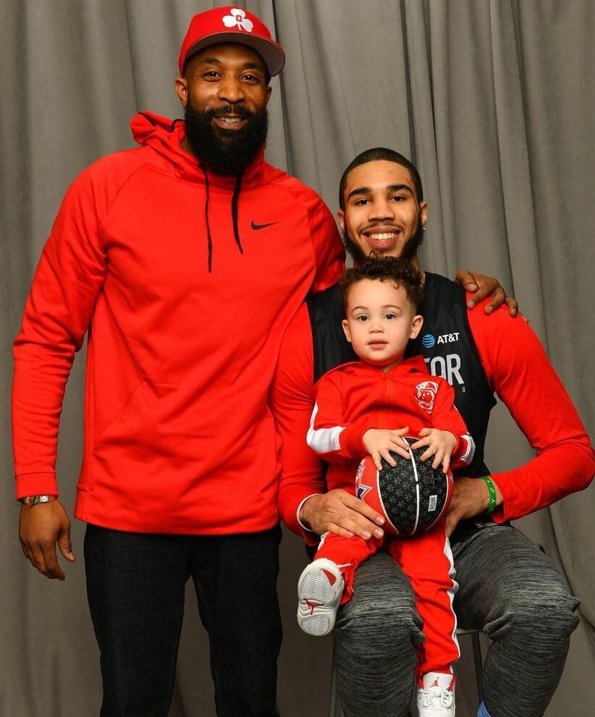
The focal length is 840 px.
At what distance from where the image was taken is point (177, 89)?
2.01 m

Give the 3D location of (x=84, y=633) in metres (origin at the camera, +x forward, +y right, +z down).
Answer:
(2.67, -0.68, 0.88)

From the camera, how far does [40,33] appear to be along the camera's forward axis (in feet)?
8.59

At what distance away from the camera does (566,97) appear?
9.64 ft

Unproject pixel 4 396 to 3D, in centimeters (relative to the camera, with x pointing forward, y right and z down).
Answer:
(270, -94, 12)

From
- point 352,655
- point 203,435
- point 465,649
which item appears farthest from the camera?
point 465,649

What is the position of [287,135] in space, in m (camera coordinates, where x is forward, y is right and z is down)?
(2.77, -0.03, -0.74)

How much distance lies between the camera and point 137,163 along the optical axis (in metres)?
1.86

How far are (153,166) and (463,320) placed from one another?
0.77 m

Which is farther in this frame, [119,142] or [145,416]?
[119,142]

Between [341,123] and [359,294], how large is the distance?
48.4 inches

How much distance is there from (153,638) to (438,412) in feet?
2.48

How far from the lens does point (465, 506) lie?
170 cm

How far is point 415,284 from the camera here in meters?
1.76

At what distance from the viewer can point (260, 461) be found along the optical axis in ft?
5.79

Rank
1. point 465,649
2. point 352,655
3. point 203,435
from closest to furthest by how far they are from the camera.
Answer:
1. point 352,655
2. point 203,435
3. point 465,649

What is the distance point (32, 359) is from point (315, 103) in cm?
147

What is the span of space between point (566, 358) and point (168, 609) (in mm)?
1816

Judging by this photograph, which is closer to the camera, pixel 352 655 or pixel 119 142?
pixel 352 655

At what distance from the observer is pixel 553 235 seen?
2.97m

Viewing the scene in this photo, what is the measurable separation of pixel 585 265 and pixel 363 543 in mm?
1802

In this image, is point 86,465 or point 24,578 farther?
point 24,578

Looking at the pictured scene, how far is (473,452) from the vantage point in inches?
67.3
